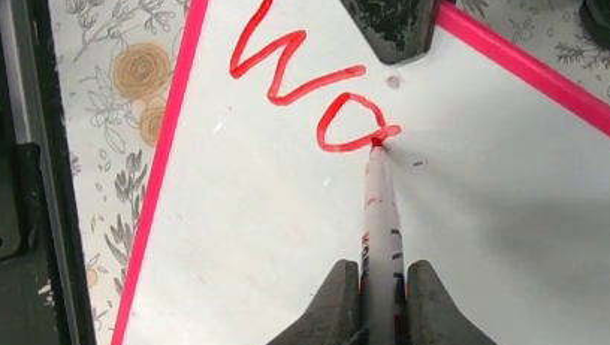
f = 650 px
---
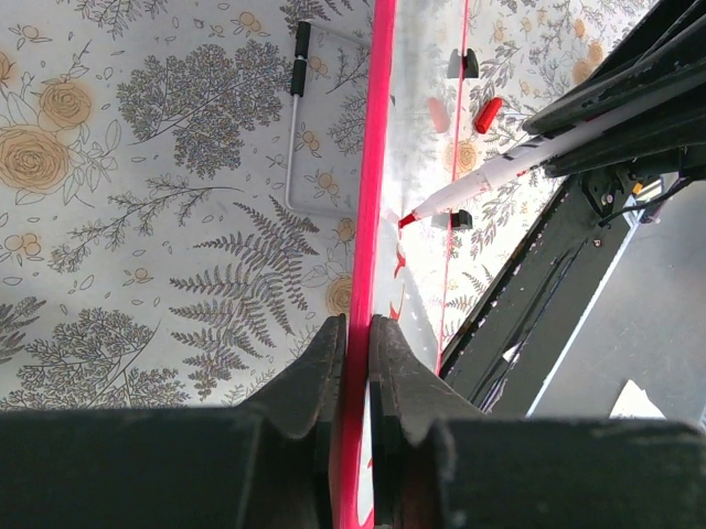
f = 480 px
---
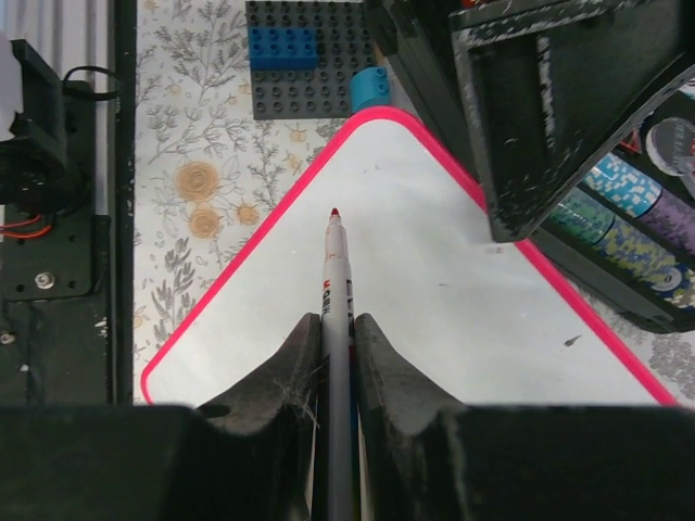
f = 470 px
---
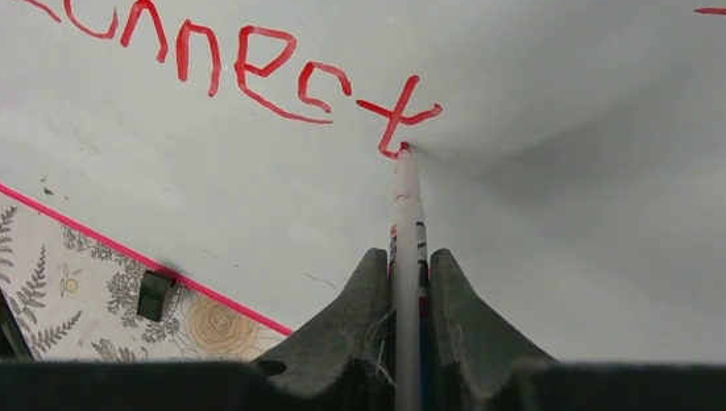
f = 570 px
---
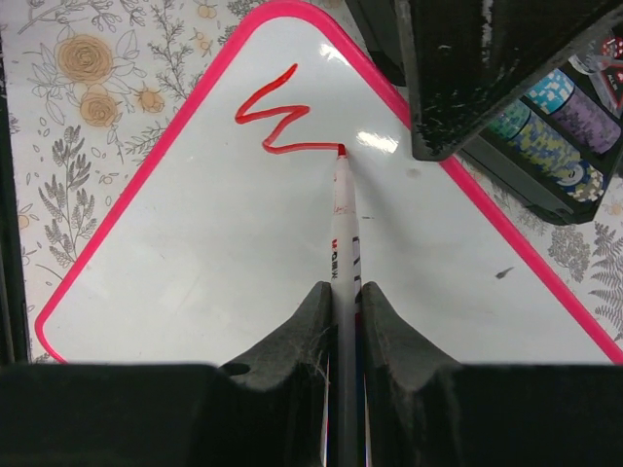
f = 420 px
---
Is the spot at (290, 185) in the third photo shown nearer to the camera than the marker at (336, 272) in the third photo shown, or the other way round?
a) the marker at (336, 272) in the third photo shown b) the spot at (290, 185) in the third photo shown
a
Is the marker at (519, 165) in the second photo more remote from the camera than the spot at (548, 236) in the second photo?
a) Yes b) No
b
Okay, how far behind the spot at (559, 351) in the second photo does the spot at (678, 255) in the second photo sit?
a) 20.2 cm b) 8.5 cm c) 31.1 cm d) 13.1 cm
d
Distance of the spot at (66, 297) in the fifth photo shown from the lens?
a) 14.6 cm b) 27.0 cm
b
